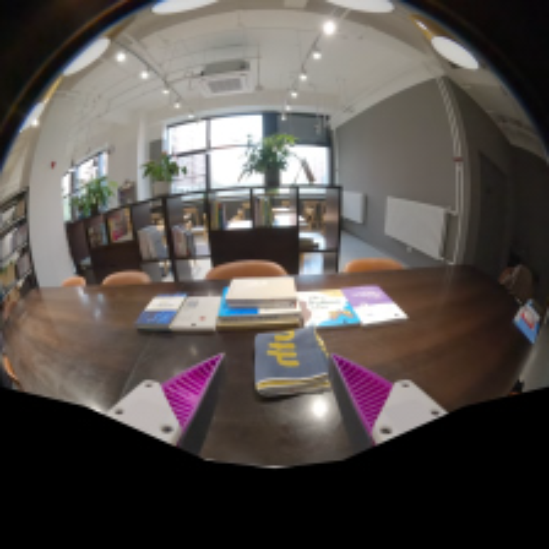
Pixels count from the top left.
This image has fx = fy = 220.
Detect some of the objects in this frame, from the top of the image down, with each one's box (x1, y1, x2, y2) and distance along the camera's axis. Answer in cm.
green potted plant: [238, 135, 297, 186], 158.4 cm
green potted plant: [142, 152, 186, 196], 167.9 cm
white radiator: [341, 191, 365, 223], 469.7 cm
white radiator: [385, 196, 449, 260], 245.6 cm
orange chair: [343, 257, 404, 272], 110.5 cm
orange chair: [206, 260, 287, 279], 108.2 cm
orange chair: [103, 270, 152, 287], 104.5 cm
white book: [225, 277, 297, 309], 69.7 cm
purple white book: [341, 287, 407, 326], 71.0 cm
blue white book: [218, 287, 301, 324], 65.6 cm
blue white book: [135, 292, 186, 331], 67.7 cm
white book: [169, 297, 221, 331], 72.1 cm

